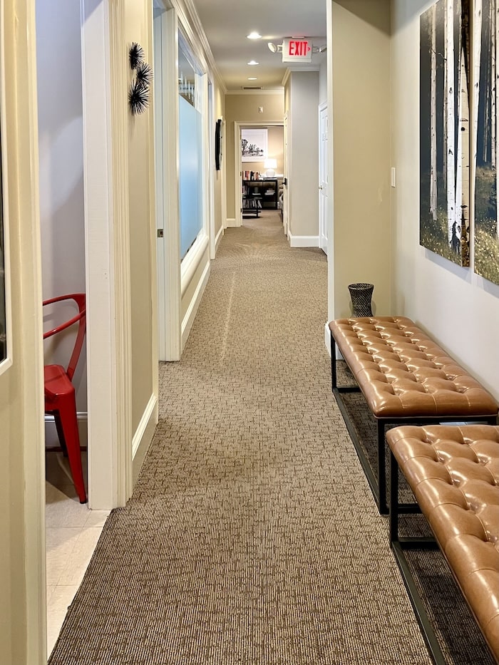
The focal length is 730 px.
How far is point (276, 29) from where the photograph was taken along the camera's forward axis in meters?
7.80

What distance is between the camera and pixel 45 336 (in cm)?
330

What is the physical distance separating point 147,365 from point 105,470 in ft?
2.64

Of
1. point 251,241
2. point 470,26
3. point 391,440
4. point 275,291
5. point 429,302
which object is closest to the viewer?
point 391,440

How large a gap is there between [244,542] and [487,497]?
94cm

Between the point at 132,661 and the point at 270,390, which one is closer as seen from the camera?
the point at 132,661

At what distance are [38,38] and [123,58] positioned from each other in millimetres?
720

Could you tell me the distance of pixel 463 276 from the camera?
3.12 m

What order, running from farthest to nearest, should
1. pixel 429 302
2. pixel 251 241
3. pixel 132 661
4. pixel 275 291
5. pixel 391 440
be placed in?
pixel 251 241 > pixel 275 291 > pixel 429 302 > pixel 391 440 > pixel 132 661

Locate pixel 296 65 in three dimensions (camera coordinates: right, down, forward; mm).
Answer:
(686, -3857, 10500)

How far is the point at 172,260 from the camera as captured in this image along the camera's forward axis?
4.92 meters

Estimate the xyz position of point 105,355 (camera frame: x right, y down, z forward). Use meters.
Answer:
(-0.55, 0.09, 2.75)

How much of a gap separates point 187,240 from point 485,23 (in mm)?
3899

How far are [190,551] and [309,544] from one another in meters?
0.41

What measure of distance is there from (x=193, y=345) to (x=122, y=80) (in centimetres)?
297

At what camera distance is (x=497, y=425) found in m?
2.69

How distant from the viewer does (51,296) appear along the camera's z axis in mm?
3467

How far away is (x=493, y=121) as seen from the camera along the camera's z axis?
2.58 m

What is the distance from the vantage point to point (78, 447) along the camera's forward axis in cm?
294

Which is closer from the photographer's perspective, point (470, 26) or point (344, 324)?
point (470, 26)

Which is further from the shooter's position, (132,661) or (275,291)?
(275,291)

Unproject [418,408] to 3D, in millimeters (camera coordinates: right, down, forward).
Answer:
(624, 282, 2688)

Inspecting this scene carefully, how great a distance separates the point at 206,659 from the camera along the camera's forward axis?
190 cm
